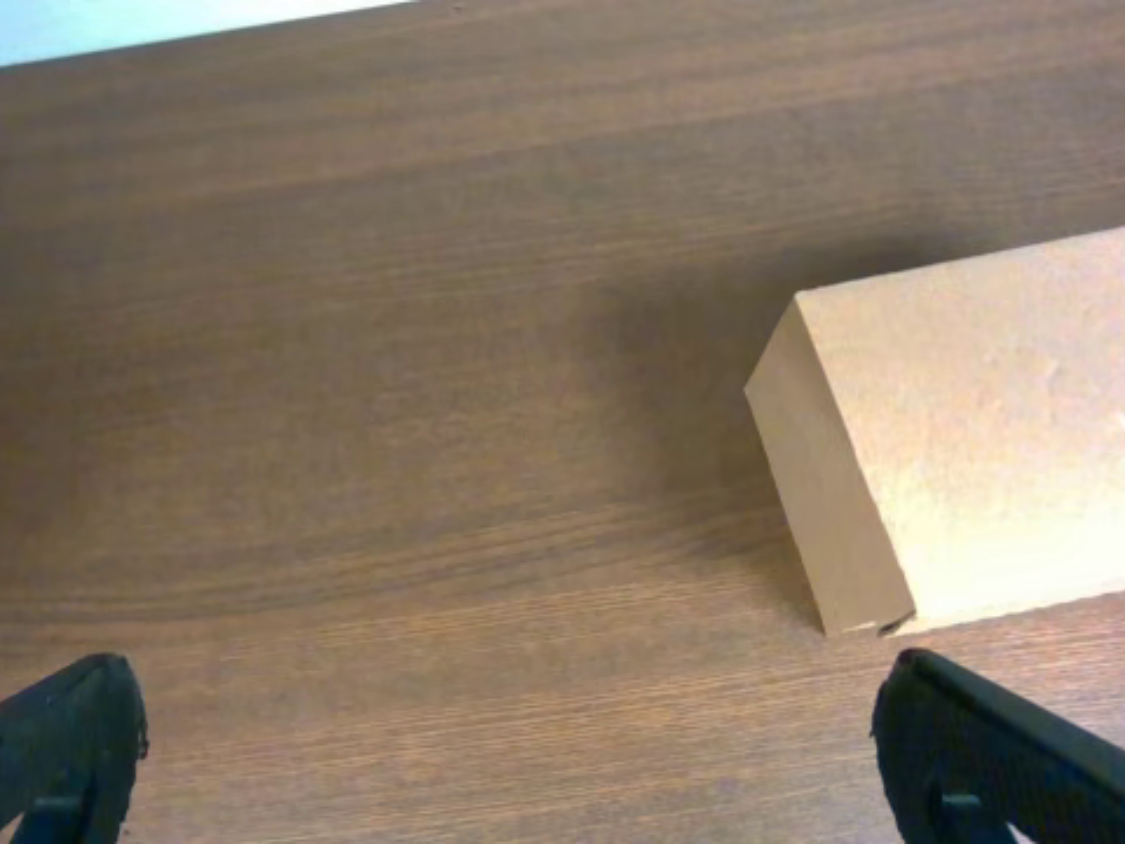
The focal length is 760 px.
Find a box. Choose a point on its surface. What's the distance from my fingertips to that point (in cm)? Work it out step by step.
Where the fingertips would meet: pixel (514, 693), depth ≈ 9.5 cm
Box: pixel (1013, 397), depth ≈ 29.1 cm
Forward = object depth − fingertip depth = 29.1 − 9.5 = 19.6 cm
Right of the fingertips ≈ 19.0 cm
Down from the fingertips ≈ -4.4 cm
Straight-line distance = √(forward² + right² + down²) = √(19.6² + 19.0² + (-4.4)²) = 27.6 cm
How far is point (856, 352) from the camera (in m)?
0.305
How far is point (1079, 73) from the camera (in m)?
0.478
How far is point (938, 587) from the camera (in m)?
0.265
